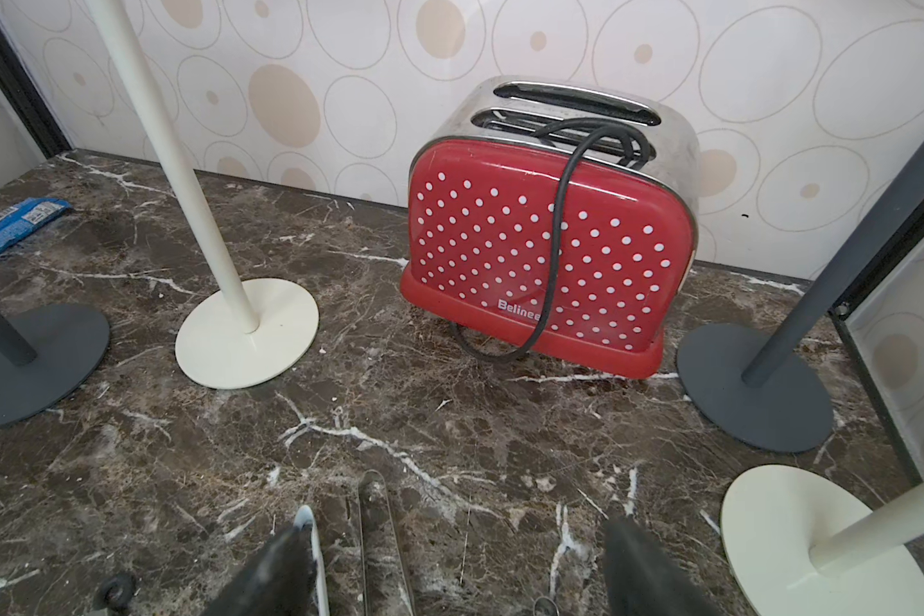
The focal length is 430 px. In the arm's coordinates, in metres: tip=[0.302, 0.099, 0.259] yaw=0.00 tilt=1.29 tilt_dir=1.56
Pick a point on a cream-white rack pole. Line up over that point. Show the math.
Cream-white rack pole: at (246, 334)
Spot straight below the gripper: below the image
Gap right in the image ≈ -0.214 m
Gap up in the image ≈ 0.266 m
Image right, in the arm's axes = (cos(yaw), sin(yaw)) = (cos(0.00), sin(0.00)) = (1.000, 0.000)
Image up, in the arm's axes = (-sin(yaw), cos(yaw)) = (0.000, 1.000)
Move = gap right × image right + gap up × image up = -0.214 × (1.000, 0.000) + 0.266 × (0.000, 1.000) = (-0.214, 0.266) m
Goal = tip + move = (0.302, 0.099) + (-0.214, 0.266) = (0.088, 0.365) m
Distance to move = √((-0.214)² + 0.266²) = 0.341 m
Already lined up (within 0.02 m)? 0.341 ≥ 0.02, so no
